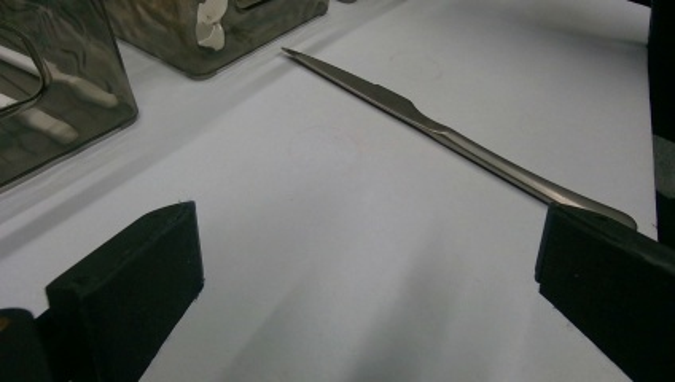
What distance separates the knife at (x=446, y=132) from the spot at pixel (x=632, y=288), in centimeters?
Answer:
15
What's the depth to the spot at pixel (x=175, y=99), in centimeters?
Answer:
20
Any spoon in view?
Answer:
No.
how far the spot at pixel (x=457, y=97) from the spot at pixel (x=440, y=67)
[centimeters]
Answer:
4
